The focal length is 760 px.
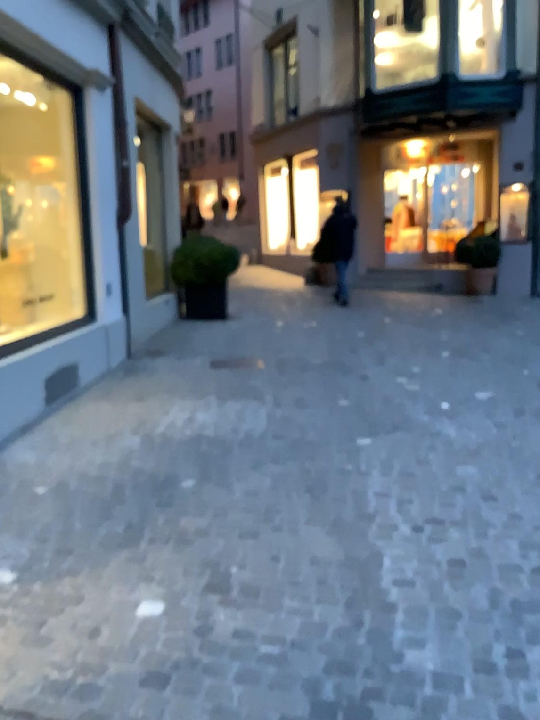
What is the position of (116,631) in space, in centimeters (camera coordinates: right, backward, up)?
(-50, -246, -87)

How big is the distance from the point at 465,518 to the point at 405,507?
0.27m

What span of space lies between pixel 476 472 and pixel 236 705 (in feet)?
7.39

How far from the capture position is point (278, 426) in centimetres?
486

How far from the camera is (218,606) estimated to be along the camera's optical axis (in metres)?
2.62

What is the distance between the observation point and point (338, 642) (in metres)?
2.42

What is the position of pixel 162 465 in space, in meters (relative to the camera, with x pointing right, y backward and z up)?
(-0.58, -4.09, -0.57)

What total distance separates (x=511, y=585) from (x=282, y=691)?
105 cm

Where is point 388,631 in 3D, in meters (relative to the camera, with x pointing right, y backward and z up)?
(0.38, -2.48, -0.87)

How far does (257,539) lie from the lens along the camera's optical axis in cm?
317

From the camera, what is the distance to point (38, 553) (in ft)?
9.88

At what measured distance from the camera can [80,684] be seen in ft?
7.14

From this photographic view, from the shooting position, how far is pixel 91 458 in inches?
165

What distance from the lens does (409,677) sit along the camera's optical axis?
7.36 feet

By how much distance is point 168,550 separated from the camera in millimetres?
3055
